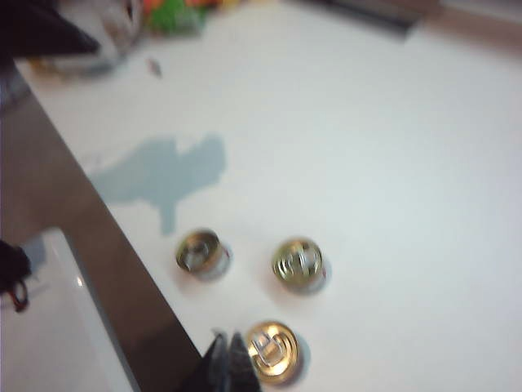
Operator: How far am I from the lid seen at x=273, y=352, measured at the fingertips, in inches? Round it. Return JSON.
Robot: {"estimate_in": 10}
